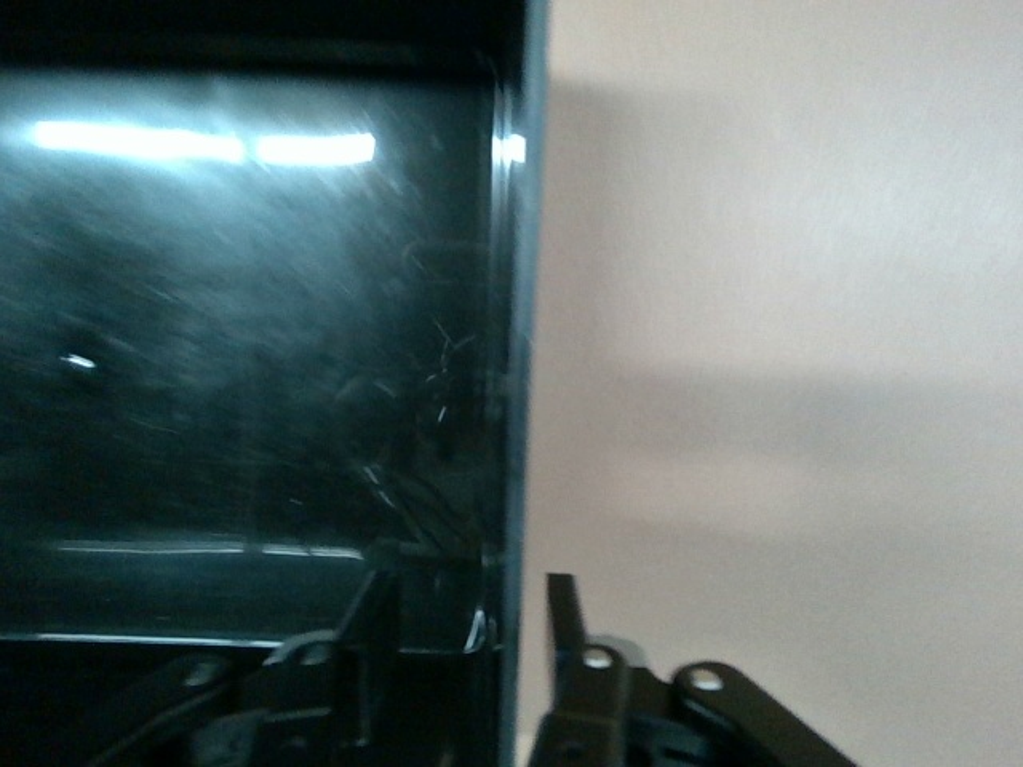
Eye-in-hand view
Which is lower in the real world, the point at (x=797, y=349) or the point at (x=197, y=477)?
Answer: point at (x=797, y=349)
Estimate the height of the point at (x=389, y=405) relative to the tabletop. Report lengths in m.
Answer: 0.021
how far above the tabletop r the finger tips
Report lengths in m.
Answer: 0.064
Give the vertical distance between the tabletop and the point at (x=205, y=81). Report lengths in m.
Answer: 0.018
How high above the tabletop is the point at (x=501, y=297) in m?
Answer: 0.019
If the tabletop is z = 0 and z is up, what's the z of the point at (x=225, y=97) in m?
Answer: 0.018
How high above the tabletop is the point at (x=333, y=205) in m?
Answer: 0.020
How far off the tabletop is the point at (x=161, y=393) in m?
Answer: 0.021
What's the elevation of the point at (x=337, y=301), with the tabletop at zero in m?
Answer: 0.020
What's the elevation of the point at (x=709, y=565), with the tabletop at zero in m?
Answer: 0.000
